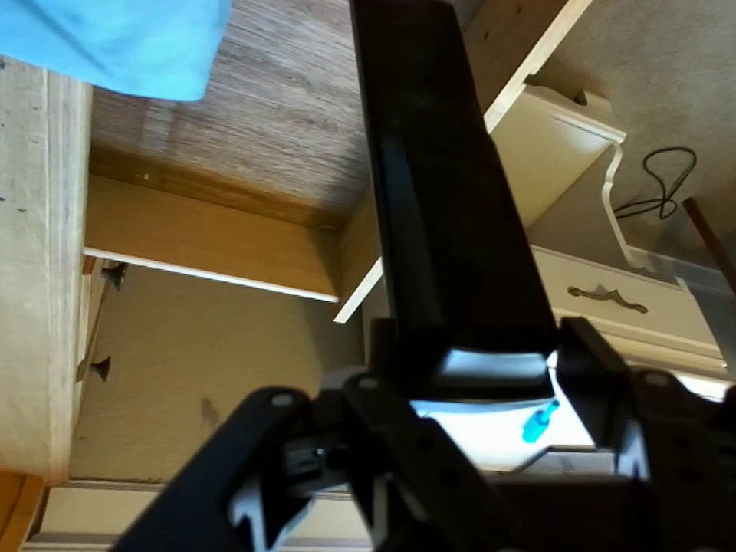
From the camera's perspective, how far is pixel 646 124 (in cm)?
116.8

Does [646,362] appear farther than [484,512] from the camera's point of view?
Yes

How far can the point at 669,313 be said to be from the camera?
0.78m

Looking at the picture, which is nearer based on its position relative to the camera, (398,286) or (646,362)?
(398,286)

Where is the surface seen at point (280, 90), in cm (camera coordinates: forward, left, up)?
(39.1, 6.0, 12.8)

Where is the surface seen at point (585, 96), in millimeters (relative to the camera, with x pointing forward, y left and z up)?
(1068, -415, 343)

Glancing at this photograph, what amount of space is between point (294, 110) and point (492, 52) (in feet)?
0.48

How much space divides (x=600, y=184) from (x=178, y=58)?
996 millimetres

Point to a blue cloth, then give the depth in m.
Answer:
(115,41), 0.196 m

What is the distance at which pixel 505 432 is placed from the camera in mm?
739

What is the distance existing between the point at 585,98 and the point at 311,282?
83.3 cm

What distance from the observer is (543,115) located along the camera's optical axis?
99.6cm

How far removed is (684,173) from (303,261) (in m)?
1.16

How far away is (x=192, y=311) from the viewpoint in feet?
2.72

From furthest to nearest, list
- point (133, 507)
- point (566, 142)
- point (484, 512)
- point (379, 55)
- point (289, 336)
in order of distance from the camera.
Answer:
point (566, 142) > point (289, 336) > point (133, 507) > point (379, 55) > point (484, 512)

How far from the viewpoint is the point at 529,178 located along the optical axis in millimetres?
1111

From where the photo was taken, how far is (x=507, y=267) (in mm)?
160

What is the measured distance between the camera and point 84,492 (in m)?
0.67
